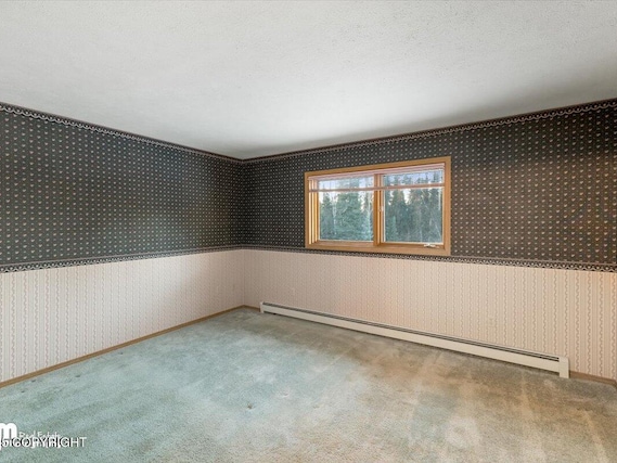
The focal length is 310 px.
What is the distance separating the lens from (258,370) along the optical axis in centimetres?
287

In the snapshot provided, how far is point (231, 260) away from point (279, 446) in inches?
129

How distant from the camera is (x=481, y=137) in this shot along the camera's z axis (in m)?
3.10

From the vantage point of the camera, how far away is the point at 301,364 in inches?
117

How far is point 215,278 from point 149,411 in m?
2.45

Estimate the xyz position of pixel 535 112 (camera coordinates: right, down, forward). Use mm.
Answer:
(2083, -1095, 2821)

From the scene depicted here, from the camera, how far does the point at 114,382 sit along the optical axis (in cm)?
270

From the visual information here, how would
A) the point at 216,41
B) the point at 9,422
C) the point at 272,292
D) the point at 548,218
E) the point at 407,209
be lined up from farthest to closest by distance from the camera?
the point at 272,292 > the point at 407,209 > the point at 548,218 > the point at 9,422 > the point at 216,41

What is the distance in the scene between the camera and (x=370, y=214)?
399 centimetres

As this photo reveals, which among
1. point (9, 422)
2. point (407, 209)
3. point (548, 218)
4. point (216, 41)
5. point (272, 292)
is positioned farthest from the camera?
point (272, 292)

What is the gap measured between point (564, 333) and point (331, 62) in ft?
9.93

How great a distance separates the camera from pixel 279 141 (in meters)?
3.94

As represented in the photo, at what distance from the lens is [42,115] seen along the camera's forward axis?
2.93 meters

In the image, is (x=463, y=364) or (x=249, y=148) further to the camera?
(x=249, y=148)

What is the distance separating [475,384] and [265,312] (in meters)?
2.96

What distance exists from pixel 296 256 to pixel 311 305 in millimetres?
722

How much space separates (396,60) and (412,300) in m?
2.54

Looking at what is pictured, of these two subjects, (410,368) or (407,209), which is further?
(407,209)

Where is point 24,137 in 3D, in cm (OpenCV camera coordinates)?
(-253, -84, 283)

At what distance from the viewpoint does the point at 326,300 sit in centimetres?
423

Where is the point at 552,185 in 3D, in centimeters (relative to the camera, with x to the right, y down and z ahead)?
(222, -41, 279)

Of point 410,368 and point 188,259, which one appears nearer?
point 410,368

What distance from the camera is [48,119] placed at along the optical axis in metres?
2.97
